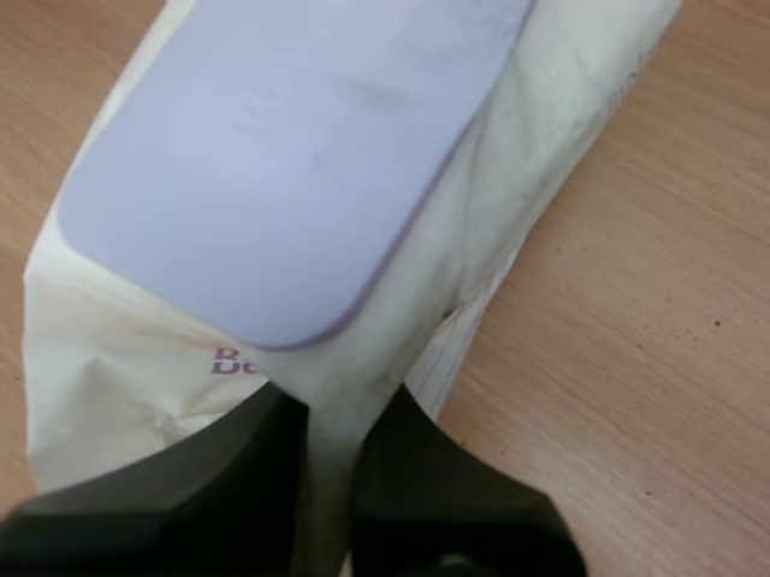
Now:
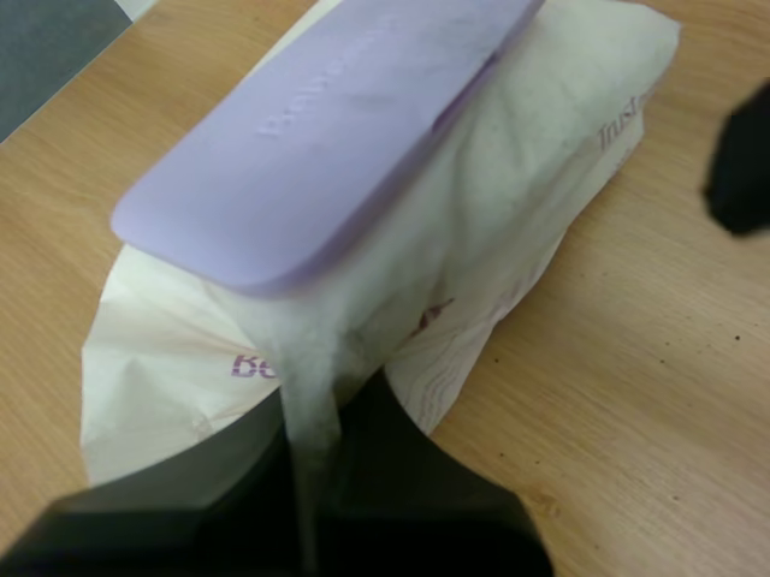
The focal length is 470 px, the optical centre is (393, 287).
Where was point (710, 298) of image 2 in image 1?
[691, 280]
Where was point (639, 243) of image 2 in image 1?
[620, 217]
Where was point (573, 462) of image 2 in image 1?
[541, 453]
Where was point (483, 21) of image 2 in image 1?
out of view
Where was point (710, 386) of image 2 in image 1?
[687, 374]
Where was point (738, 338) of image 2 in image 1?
[718, 324]
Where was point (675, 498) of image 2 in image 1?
[646, 492]
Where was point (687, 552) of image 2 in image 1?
[656, 550]
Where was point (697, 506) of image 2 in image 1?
[668, 501]
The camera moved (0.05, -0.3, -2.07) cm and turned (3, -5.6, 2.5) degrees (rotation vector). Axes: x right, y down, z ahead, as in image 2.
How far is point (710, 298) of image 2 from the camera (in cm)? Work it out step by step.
In image 1: (691, 280)
Lens distortion: small
Corrected for the turn = (691, 280) rotated by (-3, 5.6, -2.5) degrees = (760, 290)
Parallax in x = 760 - 710 = 50 px
Pixels from centre = 760 - 393 = 367 px
Depth = (focal length · move right - pixels from centre · move ahead) / parallax = (470 · 0.05 - 367 · (-2.07)) / 50 = (23.5 - (-759.69)) / 50 = 783.19 / 50 = 15.7 cm
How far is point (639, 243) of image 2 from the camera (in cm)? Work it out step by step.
In image 1: (620, 217)
Lens distortion: small
Corrected for the turn = (620, 217) rotated by (-3, 5.6, -2.5) degrees = (675, 228)
Parallax in x = 675 - 639 = 36 px
Pixels from centre = 675 - 393 = 282 px
Depth = (focal length · move right - pixels from centre · move ahead) / parallax = (470 · 0.05 - 282 · (-2.07)) / 36 = (23.5 - (-583.74)) / 36 = 607.24 / 36 = 16.9 cm
